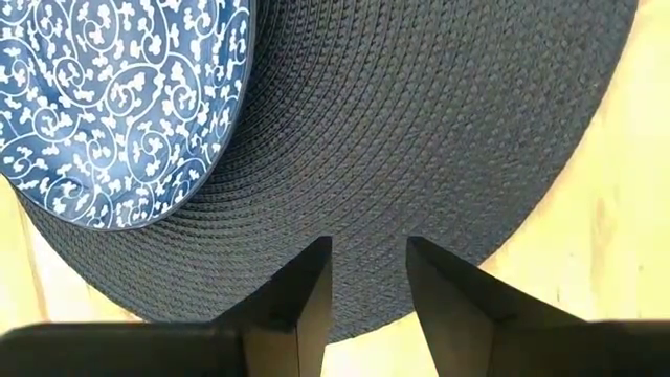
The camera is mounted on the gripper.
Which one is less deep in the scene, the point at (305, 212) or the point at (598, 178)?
the point at (598, 178)
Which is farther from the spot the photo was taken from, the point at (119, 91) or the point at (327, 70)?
the point at (119, 91)
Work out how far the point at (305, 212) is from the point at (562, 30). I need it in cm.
13.2 centimetres
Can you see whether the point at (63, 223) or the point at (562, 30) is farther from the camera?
the point at (63, 223)
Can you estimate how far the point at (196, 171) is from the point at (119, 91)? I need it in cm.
7.2 centimetres
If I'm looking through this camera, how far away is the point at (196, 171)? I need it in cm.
16.3 centimetres
